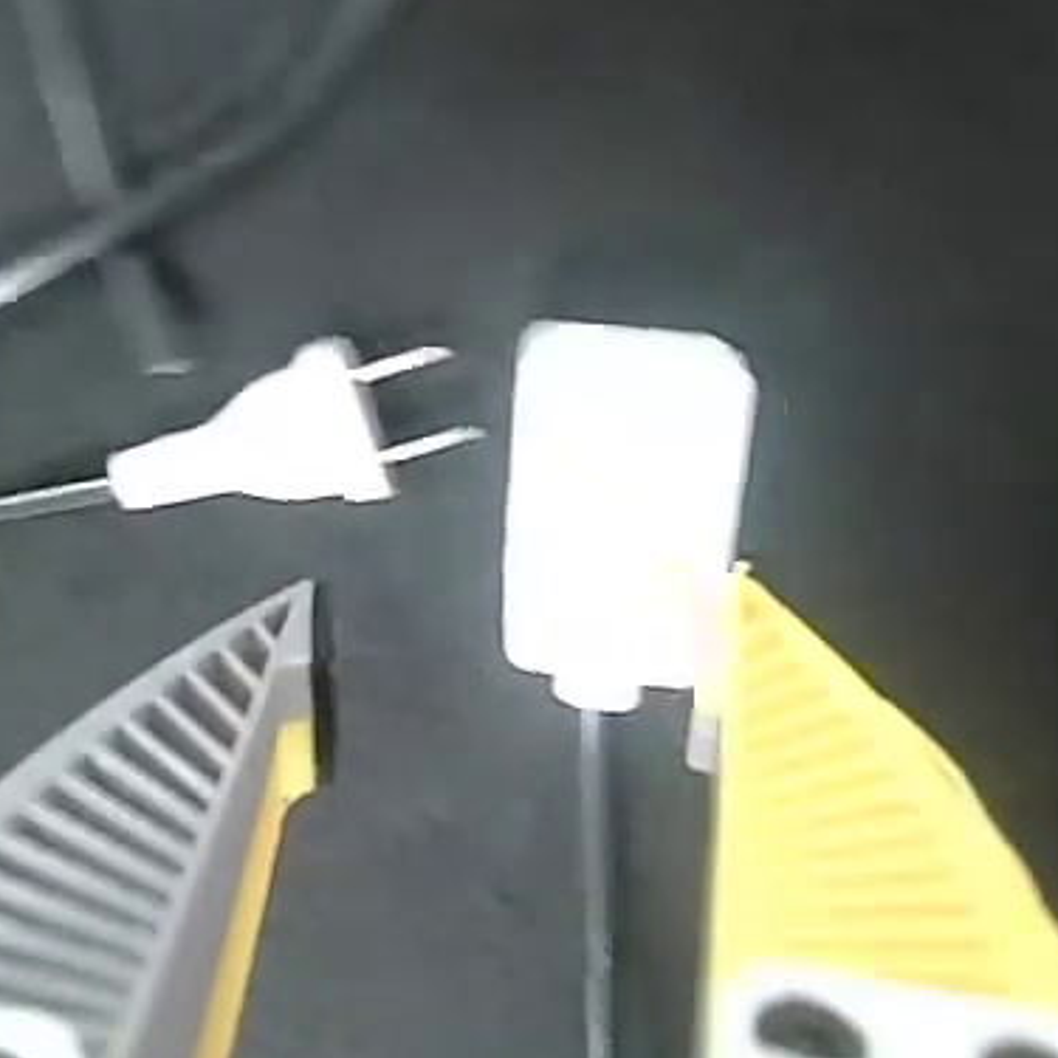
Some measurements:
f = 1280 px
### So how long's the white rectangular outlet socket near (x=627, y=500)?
Around 58 millimeters, longest side.

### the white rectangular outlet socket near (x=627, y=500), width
Something like 32 millimeters.

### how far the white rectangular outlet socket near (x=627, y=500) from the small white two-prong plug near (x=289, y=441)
Roughly 49 millimeters in a straight line.

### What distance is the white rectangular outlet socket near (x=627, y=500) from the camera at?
That's 174 millimeters.

